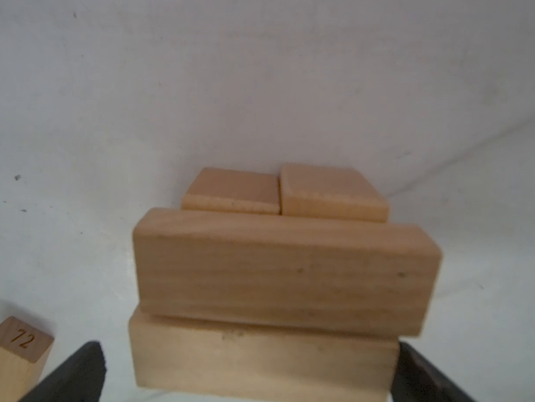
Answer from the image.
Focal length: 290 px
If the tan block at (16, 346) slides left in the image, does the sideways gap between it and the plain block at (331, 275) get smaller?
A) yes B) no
B
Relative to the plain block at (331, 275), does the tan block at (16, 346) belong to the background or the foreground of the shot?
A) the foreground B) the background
B
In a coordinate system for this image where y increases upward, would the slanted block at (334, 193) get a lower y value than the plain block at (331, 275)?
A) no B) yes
A
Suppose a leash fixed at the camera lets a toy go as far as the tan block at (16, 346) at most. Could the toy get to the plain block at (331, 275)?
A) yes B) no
A
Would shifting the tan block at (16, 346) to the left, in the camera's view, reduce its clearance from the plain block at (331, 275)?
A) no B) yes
A
